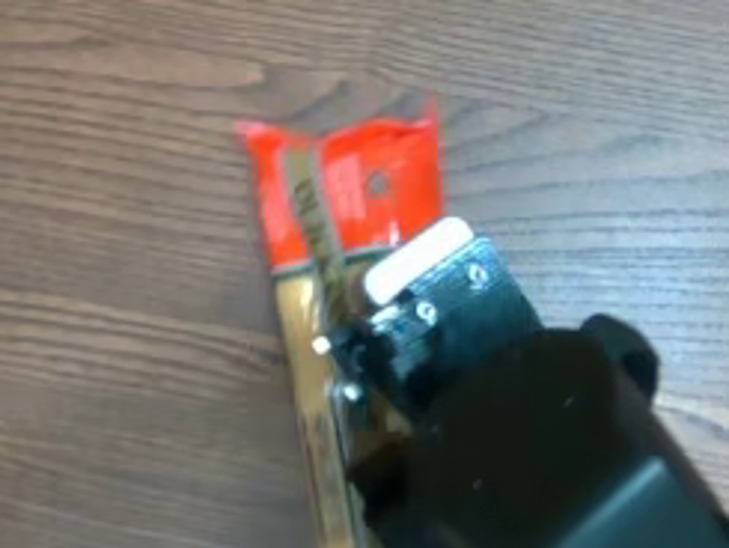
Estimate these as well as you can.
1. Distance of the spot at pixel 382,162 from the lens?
~44.9 cm.
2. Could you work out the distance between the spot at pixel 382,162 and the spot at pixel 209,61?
~9.5 cm.
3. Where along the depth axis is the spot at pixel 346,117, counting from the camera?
~45.7 cm.
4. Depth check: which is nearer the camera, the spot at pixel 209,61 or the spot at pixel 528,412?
The spot at pixel 528,412.
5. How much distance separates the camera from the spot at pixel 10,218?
~46.3 cm.
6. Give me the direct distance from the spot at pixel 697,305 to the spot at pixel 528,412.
~24.3 cm.
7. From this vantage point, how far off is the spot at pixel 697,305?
~43.7 cm.
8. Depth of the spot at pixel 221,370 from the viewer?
~44.9 cm.
